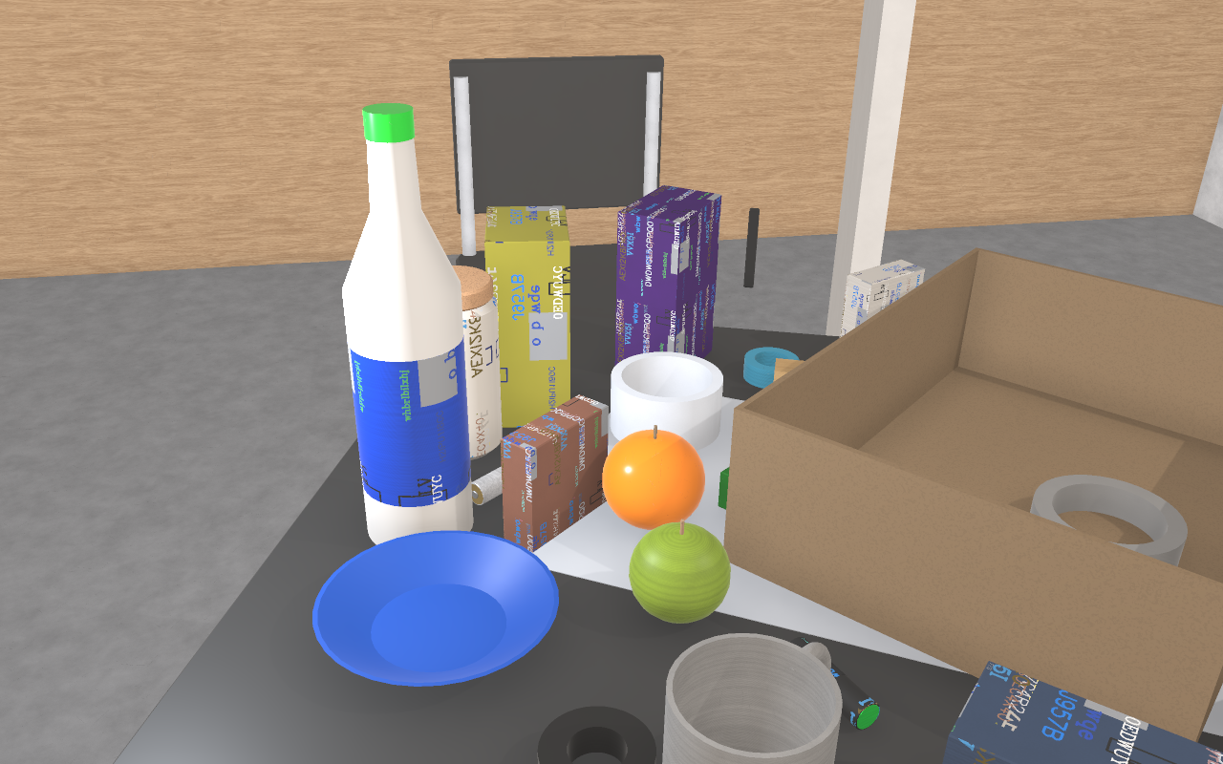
the surface at <1008, 253> depth estimate: 142.2 in
spatial distance the box near <553, 471> to the plate near <435, 608>: 4.8 in
depth at the surface at <873, 307>: 39.2 in
the box near <553, 471> z distance from camera: 29.3 in
the surface at <84, 308> camera depth: 121.6 in
the surface at <662, 493> depth estimate: 29.2 in
